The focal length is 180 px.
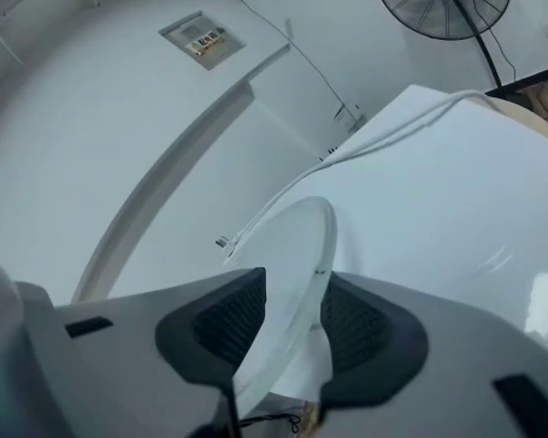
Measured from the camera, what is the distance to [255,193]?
128.6 cm

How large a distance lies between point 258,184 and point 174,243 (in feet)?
2.233

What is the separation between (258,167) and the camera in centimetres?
128.7

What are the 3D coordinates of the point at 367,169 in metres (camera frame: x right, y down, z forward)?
(0.091, -0.046, 0.156)

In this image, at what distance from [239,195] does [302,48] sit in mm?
1440

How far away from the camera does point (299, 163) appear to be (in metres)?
1.421

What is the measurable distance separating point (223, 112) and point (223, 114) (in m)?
0.021

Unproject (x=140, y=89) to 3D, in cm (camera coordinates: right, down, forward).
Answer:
(-85.8, -74.4, 81.6)

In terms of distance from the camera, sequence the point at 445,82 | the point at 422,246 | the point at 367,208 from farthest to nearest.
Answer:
the point at 445,82
the point at 367,208
the point at 422,246

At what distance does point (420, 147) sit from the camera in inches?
4.26

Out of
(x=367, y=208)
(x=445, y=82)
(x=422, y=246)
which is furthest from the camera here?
(x=445, y=82)

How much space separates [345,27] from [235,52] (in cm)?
90.5

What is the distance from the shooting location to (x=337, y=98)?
4.649ft

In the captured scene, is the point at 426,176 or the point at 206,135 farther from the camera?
the point at 206,135

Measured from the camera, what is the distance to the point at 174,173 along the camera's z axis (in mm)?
1067

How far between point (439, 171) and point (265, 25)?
1.990m

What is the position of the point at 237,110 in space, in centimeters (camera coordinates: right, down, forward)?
(-29.1, -80.9, 120.8)

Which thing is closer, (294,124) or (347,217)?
(347,217)

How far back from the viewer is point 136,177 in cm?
86.6

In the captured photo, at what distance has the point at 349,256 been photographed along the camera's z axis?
126mm

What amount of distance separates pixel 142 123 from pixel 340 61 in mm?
1589

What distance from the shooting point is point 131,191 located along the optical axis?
34.05 inches

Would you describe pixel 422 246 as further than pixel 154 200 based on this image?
No
